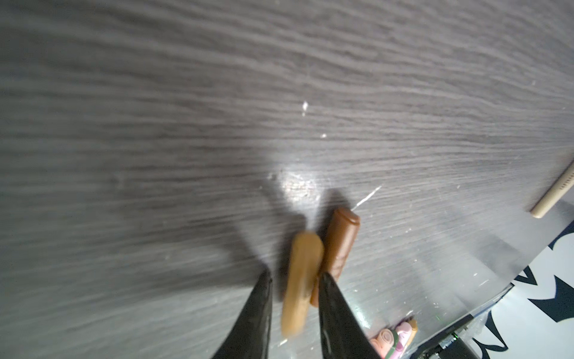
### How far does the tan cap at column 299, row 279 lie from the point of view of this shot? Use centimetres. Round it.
9 cm.

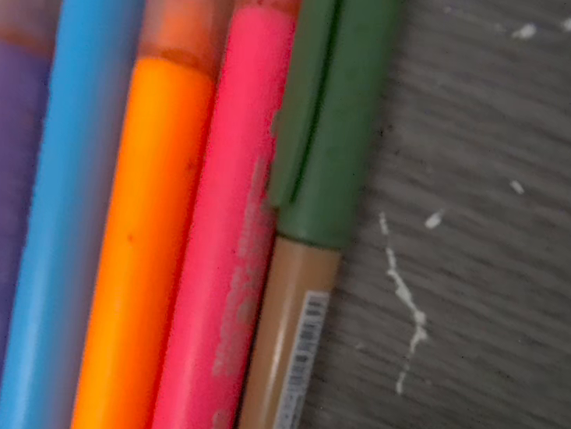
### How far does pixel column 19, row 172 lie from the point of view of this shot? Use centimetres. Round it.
9 cm.

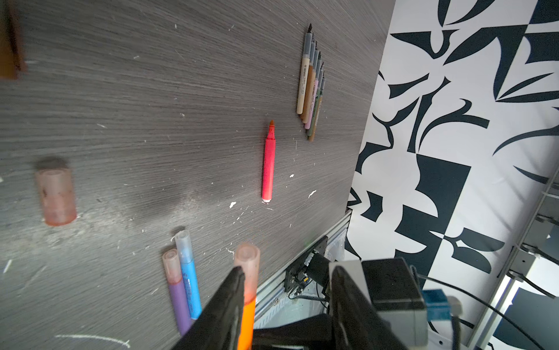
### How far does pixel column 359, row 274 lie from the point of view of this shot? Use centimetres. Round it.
11 cm.

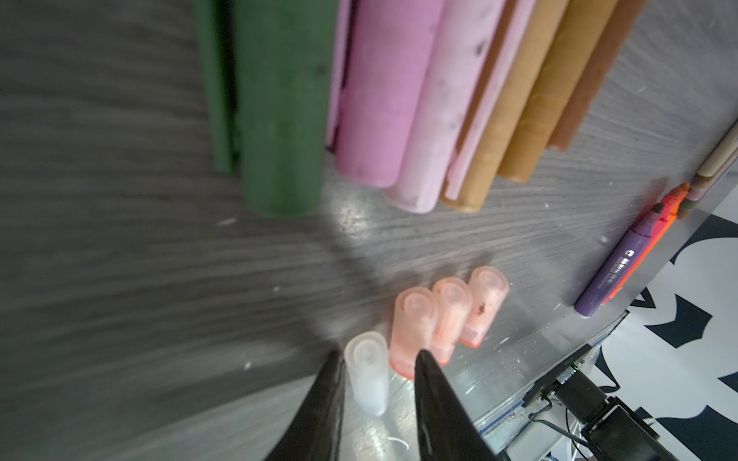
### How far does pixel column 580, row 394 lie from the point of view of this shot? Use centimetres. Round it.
42 cm.

